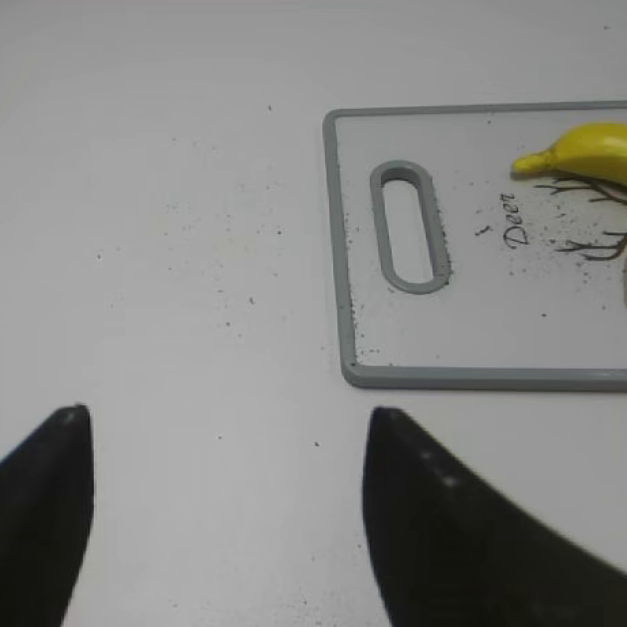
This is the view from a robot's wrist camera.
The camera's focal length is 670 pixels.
Input: Along the direction of approach, how far does the cutting board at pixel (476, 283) lie ahead of the tips? [cm]
Output: 27.2 centimeters
Input: how far in front of the tool tip is the banana, along the approach
[cm]
Output: 32.0 centimeters
Input: Lateral offset, tool tip to the cutting board? [cm]
Output: 15.0 centimeters to the right
Input: In the gripper frame, what is the left/right and up/down move toward the banana? [cm]
Output: 24.0 centimeters to the right; 0.1 centimeters up
